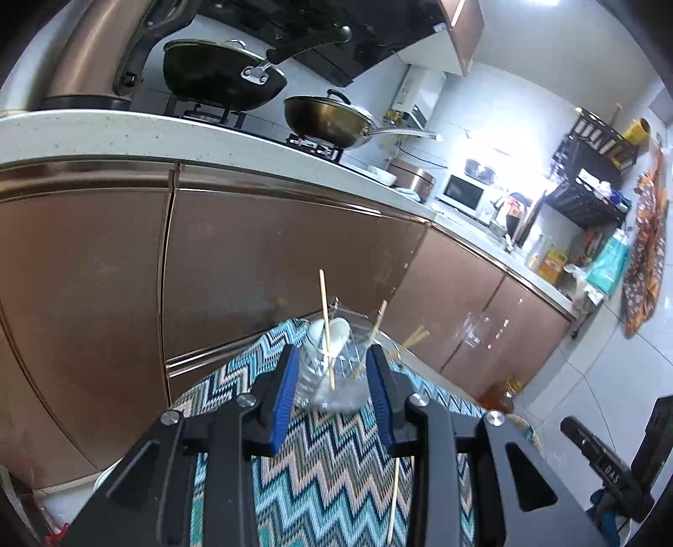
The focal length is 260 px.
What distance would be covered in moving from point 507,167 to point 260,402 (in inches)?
76.57

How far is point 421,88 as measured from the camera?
1.20m

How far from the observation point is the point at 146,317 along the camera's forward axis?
11.78 inches

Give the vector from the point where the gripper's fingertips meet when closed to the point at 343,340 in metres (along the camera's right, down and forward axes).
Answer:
(0.015, 0.050, 0.246)

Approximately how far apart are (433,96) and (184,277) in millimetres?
1869

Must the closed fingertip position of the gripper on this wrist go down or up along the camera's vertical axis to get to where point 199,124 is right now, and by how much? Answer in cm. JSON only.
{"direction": "up", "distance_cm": 21.0}

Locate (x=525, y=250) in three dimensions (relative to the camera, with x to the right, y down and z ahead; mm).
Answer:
(1289, -216, 1373)

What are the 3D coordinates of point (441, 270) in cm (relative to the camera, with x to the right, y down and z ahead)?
(53.7, -6.4, 120.7)

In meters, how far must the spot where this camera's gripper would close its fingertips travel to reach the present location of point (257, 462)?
0.26

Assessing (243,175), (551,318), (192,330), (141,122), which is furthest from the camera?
(551,318)

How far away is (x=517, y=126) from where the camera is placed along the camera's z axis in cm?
120.9

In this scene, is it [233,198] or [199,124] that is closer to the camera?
[199,124]

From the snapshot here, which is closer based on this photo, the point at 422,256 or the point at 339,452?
the point at 339,452

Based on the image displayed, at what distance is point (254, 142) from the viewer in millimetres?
288

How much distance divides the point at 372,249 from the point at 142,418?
775mm

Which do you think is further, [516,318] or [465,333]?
[465,333]

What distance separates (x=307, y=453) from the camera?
1.010 feet

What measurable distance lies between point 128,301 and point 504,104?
2.22m

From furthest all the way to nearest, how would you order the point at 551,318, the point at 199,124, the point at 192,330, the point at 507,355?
the point at 507,355 > the point at 551,318 > the point at 192,330 > the point at 199,124

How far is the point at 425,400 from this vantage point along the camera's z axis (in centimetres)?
7.5

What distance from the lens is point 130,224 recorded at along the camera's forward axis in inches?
8.71

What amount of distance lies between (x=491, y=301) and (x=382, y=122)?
48.21 inches

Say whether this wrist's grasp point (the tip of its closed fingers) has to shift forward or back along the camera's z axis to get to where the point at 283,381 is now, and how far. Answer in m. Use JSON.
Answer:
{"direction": "back", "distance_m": 0.040}

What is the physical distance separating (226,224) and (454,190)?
1667 mm

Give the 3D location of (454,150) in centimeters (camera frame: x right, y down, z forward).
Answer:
(86.8, -94.7, 151.7)

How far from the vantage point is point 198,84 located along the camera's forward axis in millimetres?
349

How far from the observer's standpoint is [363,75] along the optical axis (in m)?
1.03
